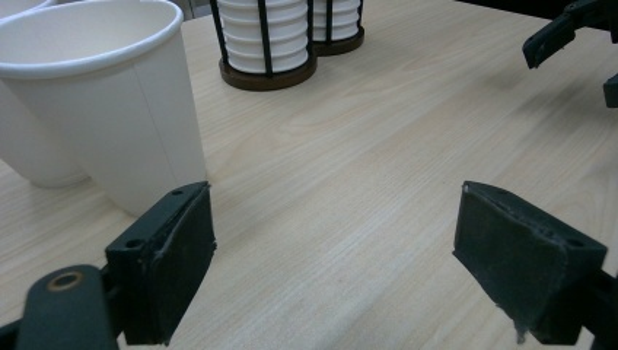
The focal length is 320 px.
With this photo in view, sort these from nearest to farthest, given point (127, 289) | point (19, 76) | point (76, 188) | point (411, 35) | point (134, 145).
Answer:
point (127, 289)
point (19, 76)
point (134, 145)
point (76, 188)
point (411, 35)

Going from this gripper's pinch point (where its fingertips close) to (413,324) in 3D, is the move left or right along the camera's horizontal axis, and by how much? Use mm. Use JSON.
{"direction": "right", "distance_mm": 38}

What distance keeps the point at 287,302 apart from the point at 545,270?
0.12 metres

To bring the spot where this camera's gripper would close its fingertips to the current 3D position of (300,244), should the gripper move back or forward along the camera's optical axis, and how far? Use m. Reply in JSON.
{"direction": "forward", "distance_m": 0.067}

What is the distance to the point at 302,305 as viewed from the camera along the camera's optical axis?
0.15m

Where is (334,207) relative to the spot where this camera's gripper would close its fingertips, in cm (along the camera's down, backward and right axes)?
(1.3, -8.6, 0.6)

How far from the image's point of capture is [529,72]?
0.33 meters

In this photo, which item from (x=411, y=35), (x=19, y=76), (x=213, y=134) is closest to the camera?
(x=19, y=76)

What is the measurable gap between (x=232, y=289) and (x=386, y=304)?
0.254 feet

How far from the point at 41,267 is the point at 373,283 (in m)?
0.18

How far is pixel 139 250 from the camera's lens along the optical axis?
6.2cm

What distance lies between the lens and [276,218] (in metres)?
0.20

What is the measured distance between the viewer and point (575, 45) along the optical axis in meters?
0.37

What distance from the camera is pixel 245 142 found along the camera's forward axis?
254 millimetres

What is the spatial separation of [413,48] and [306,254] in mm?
310

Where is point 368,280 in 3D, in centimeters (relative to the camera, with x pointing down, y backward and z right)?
(5.4, -16.3, 3.0)

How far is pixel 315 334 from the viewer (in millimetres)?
143

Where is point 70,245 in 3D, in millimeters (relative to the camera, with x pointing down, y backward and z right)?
(42, -186, -141)

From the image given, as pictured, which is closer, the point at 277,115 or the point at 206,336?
the point at 206,336

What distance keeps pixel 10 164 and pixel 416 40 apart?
1.366 feet

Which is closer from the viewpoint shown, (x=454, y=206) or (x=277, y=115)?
(x=454, y=206)

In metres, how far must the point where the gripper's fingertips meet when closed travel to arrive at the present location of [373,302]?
0.07

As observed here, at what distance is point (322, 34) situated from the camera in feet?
1.19

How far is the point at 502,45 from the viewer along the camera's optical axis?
1.236 feet

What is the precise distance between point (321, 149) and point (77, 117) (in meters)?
0.15

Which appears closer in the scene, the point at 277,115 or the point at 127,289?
the point at 127,289

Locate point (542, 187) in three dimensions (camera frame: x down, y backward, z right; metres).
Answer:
(0.008, -0.207, 0.154)
